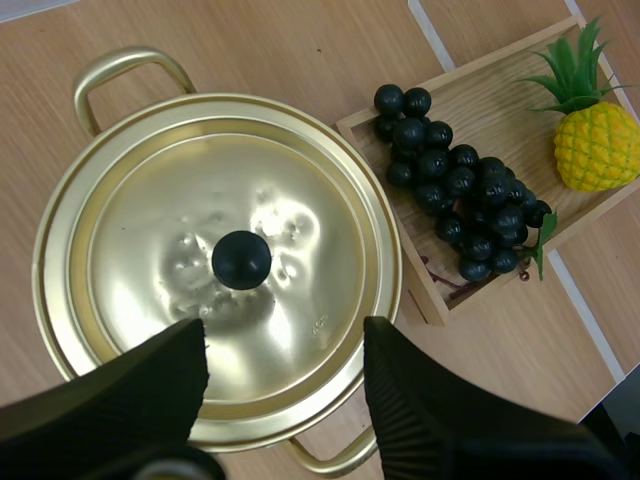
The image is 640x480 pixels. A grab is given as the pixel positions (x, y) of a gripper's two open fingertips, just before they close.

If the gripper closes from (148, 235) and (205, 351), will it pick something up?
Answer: No

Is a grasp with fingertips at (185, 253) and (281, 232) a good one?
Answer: Yes

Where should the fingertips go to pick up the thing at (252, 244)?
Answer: [[200, 227], [277, 297]]

